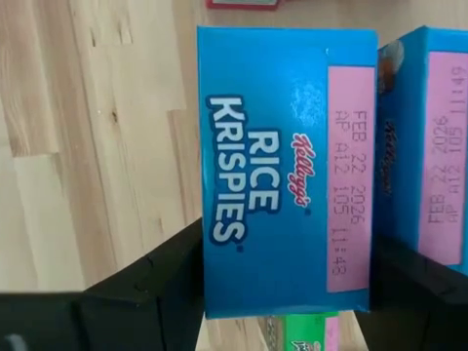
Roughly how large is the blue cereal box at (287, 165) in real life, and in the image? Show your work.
Physical size ≈ 7.1 cm
Opposite edges: (287, 29), (287, 313)
Size in pixels = 313 - 29 = 284 px
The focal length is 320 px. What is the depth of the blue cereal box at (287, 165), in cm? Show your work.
Depth = focal length × physical size / size in pixels = 320 × 7.1 / 284 = 8.0 cm
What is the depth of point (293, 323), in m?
0.24
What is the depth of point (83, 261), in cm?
32.6
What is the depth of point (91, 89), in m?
0.31
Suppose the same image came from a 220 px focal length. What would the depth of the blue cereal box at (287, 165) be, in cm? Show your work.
Depth = focal length × physical size / size in pixels = 220 × 7.1 / 284 = 5.5 cm
